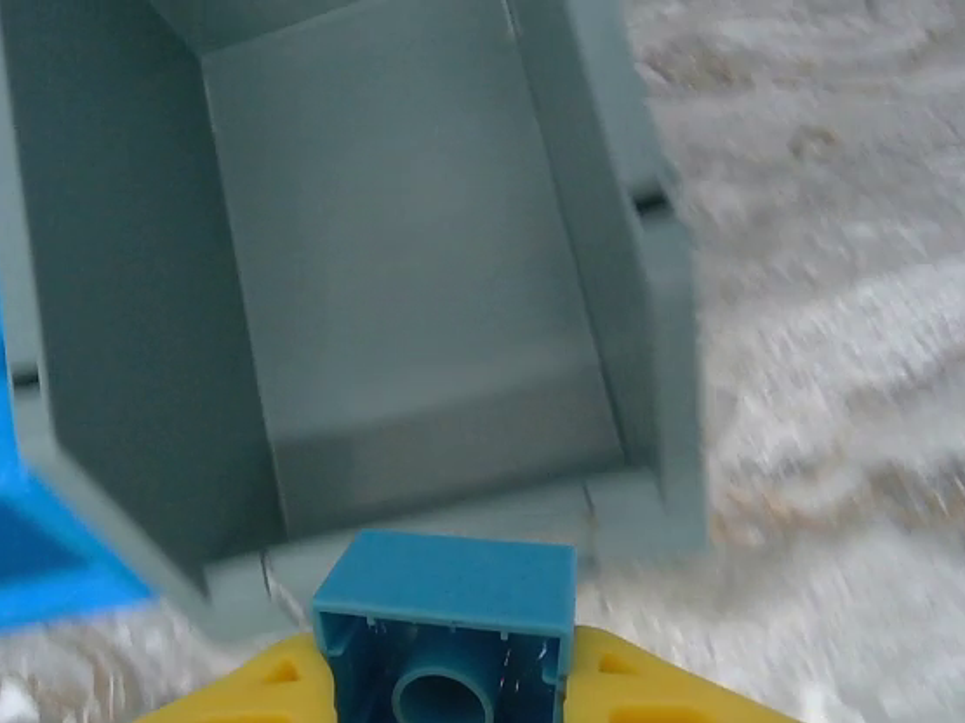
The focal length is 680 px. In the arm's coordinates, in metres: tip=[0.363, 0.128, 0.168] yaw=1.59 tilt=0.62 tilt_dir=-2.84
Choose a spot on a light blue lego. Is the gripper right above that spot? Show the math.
Light blue lego: at (444, 633)
Spot straight below the gripper: (448, 674)
Offset right in the image ≈ 0.001 m
Offset up in the image ≈ 0.007 m
Image right, in the arm's axes = (cos(yaw), sin(yaw)) = (cos(1.59), sin(1.59)) = (-0.019, 1.000)
Image up, in the arm's axes = (-sin(yaw), cos(yaw)) = (-1.000, -0.019)
Move = offset right × image right + offset up × image up = 0.001 × (-0.019, 1.000) + 0.007 × (-1.000, -0.019) = (-0.007, 0.001) m
Target = tip + move = (0.363, 0.128) + (-0.007, 0.001) = (0.356, 0.129) m
Length of the move = √((-0.007)² + 0.001²) = 0.007 m
Lined up (within 0.02 m)? 0.007 < 0.02, so yes
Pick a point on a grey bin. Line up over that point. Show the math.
Grey bin: at (343, 261)
Spot straight below the gripper: (448, 674)
Offset right in the image ≈ -0.068 m
Offset up in the image ≈ 0.122 m
Image right, in the arm's axes = (cos(yaw), sin(yaw)) = (cos(1.59), sin(1.59)) = (-0.019, 1.000)
Image up, in the arm's axes = (-sin(yaw), cos(yaw)) = (-1.000, -0.019)
Move = offset right × image right + offset up × image up = -0.068 × (-0.019, 1.000) + 0.122 × (-1.000, -0.019) = (-0.121, -0.070) m
Target = tip + move = (0.363, 0.128) + (-0.121, -0.070) = (0.242, 0.058) m
Length of the move = √((-0.121)² + (-0.070)²) = 0.140 m
Lined up before the move (within 0.02 m)? 0.140 ≥ 0.02, so no
